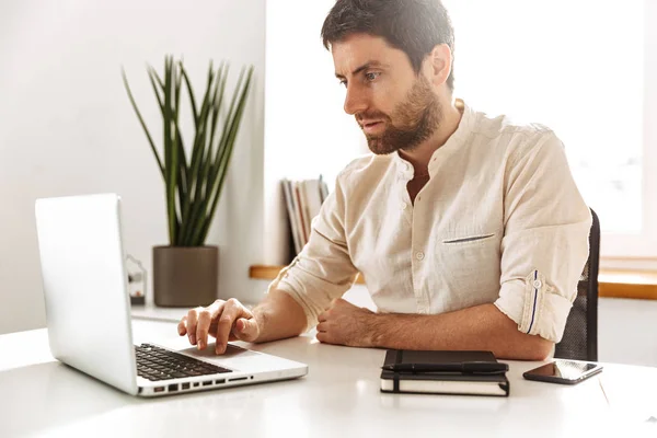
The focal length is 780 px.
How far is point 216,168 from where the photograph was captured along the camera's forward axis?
2.81 meters

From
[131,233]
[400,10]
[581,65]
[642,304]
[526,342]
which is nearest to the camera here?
[526,342]

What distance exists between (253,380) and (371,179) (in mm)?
871

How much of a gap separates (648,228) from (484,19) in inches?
37.2

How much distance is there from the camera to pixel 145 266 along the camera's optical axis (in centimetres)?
321

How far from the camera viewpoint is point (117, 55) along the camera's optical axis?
3.29 metres

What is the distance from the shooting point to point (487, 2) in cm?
284

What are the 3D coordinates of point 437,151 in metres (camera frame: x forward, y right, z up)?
(1.76, 0.25, 0.15)

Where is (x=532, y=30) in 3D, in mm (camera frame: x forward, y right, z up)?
(2771, 729, 674)

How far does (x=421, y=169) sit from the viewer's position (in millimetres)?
1873

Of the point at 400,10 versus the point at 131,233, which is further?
the point at 131,233

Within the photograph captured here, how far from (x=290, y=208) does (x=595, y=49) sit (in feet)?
3.99

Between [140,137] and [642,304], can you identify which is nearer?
[642,304]

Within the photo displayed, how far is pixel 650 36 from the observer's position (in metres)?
2.54

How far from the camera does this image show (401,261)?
1.81 meters

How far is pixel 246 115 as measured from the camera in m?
2.94

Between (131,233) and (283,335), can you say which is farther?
(131,233)

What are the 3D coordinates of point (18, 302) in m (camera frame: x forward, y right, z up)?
(3.52, -1.41, -0.38)

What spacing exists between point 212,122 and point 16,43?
50.2 inches

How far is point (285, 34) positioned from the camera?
298 centimetres

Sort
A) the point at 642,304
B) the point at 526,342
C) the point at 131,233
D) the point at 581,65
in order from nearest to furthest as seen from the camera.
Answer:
the point at 526,342, the point at 642,304, the point at 581,65, the point at 131,233

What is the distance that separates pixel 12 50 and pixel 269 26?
1367mm

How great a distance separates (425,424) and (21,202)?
2.98m
